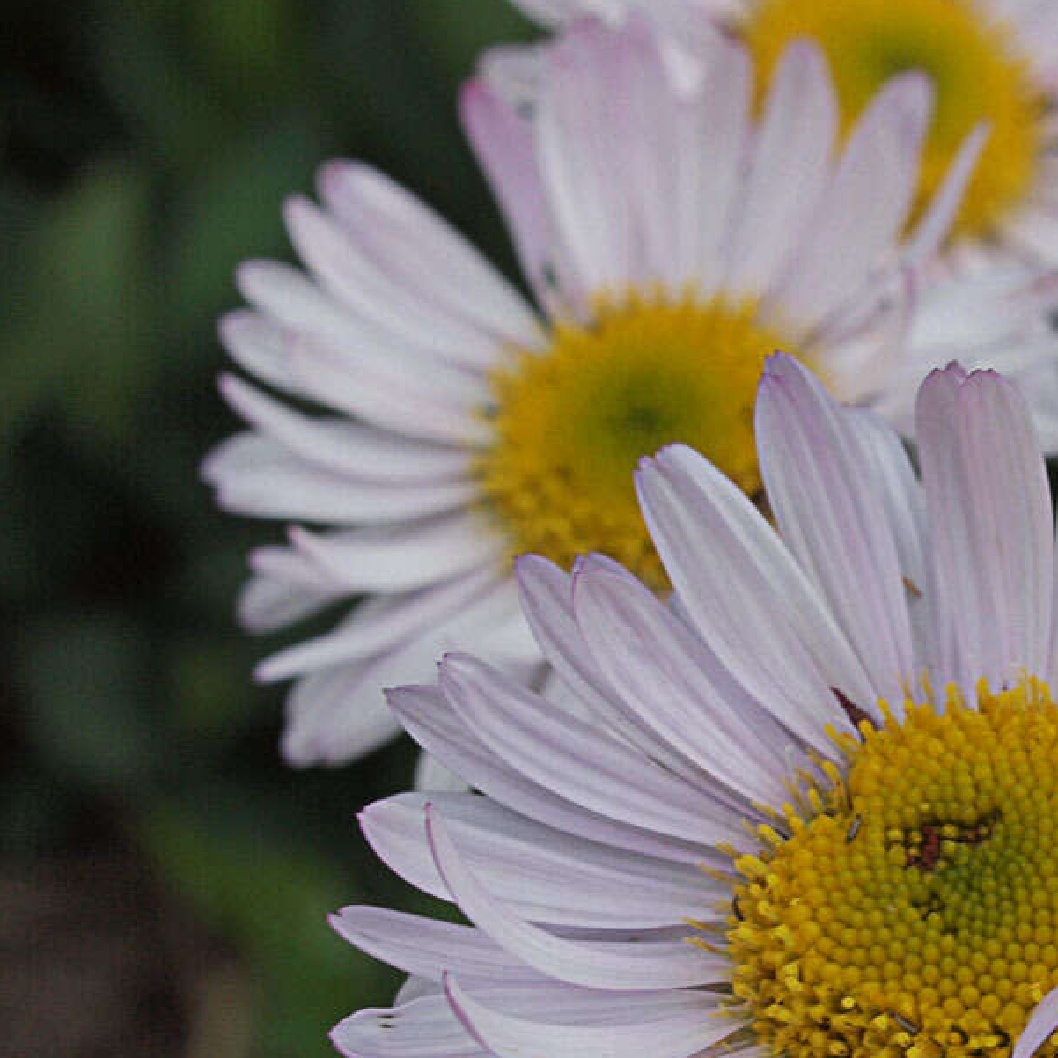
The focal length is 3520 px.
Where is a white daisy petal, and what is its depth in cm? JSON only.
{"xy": [835, 518], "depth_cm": 11.8}
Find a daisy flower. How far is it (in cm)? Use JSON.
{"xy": [969, 884], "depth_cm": 11.7}
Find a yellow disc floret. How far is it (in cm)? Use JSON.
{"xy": [976, 903], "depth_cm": 11.7}
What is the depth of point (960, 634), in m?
0.121
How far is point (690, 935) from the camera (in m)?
0.120
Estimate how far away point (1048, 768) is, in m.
0.119
